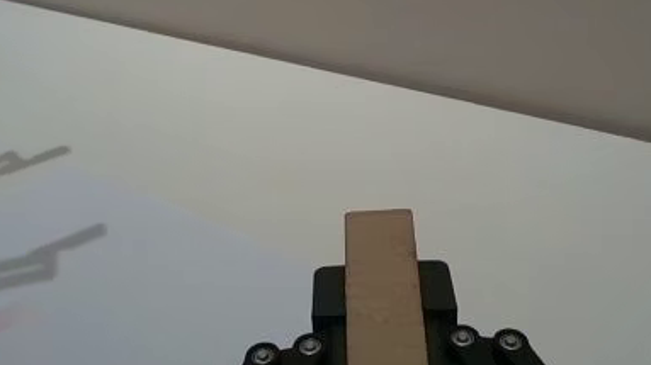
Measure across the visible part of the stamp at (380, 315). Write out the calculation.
True span: about 1.7 cm
Opposite edges: (347, 317), (423, 314)
Span in the image = sqrt((423 - 347)^2 + (317 - 314)^2) = 76 px
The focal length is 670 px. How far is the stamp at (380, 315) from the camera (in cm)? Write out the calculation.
Distance = focal length * true span / span in the image = 670 * 1.7 / 76 = 15.0 cm
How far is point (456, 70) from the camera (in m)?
0.439
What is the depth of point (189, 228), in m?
0.348
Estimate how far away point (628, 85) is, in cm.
39.1
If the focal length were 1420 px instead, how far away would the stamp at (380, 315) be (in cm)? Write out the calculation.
Distance = focal length * true span / span in the image = 1420 * 1.7 / 76 = 31.8 cm
